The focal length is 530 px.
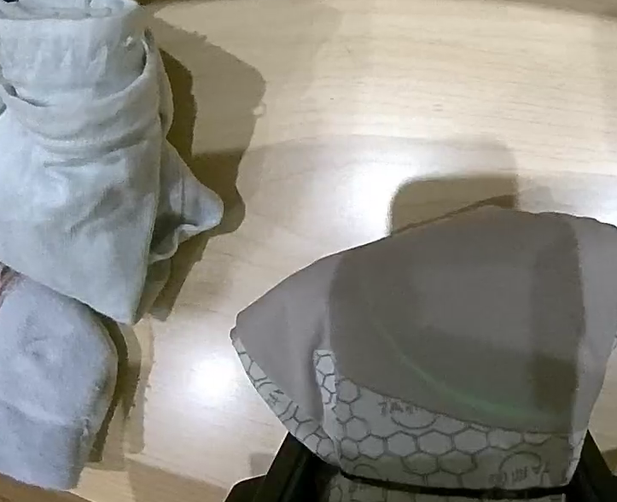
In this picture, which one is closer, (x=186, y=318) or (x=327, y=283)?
(x=327, y=283)

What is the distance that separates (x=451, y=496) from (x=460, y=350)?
25 millimetres

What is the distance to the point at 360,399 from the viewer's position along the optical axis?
0.281 ft

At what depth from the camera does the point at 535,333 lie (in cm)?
8.2

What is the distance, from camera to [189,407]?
0.146 meters

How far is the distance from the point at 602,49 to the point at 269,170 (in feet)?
0.276

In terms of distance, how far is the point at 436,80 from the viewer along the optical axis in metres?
0.115

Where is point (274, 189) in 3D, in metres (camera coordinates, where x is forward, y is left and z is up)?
(0.128, 0.009, 0.015)

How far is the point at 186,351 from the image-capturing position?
0.467 feet

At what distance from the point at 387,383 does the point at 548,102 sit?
7.2cm

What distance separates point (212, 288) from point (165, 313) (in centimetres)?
1.8

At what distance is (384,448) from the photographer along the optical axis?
3.27 inches

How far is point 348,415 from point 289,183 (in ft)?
0.200

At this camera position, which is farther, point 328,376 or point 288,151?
point 288,151

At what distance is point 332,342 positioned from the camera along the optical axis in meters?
0.090

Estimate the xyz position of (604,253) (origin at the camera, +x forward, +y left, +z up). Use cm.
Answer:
(8.7, -5.4, 0.0)

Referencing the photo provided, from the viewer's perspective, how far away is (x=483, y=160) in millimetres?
112

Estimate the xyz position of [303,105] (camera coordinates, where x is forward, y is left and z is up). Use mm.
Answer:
(125, 2, 35)

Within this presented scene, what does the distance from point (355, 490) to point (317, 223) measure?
0.063 m

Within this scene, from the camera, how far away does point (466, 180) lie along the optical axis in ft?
0.372
